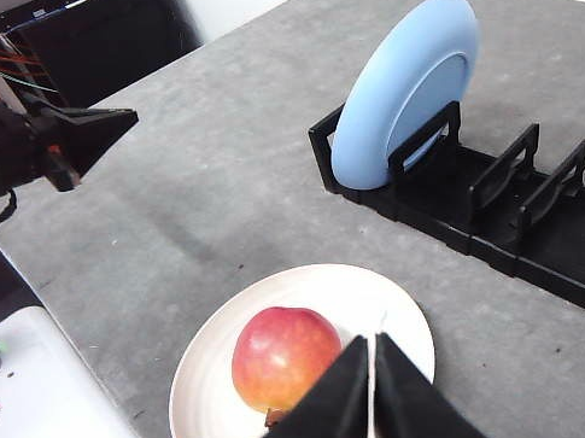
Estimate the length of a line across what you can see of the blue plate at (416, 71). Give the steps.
Real span ~ 18.0 cm
Opposite edges: (333, 170), (472, 12)
Span in the image = sqrt((472 - 333)**2 + (170 - 12)**2) = 210 px
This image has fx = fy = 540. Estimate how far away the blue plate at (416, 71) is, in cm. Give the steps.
Distance from the camera = focal length * real span / span in the image = 540 * 18.0 / 210 = 46.3 cm
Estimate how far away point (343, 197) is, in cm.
58.0
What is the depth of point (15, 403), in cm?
46.2
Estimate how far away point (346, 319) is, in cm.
45.7
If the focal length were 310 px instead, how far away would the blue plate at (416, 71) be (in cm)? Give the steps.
Distance from the camera = focal length * real span / span in the image = 310 * 18.0 / 210 = 26.6 cm
